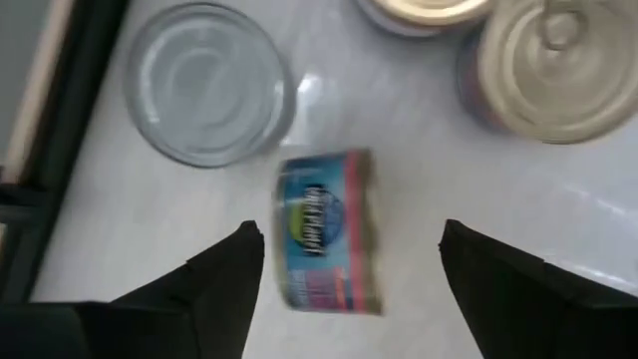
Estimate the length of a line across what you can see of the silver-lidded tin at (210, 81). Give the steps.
Real size ~ 9.7 cm
Edges: (130, 112), (279, 56)
Size in the image = sqrt((279 - 130)**2 + (112 - 56)**2) = 159 px
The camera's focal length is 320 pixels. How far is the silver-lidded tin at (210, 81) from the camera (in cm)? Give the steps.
Distance from the camera = focal length * real size / size in the image = 320 * 9.7 / 159 = 19.5 cm
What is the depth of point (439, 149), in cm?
20.2
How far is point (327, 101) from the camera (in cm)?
19.9
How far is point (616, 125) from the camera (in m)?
0.151
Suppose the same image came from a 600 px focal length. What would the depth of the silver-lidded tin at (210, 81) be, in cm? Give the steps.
Distance from the camera = focal length * real size / size in the image = 600 * 9.7 / 159 = 36.6 cm
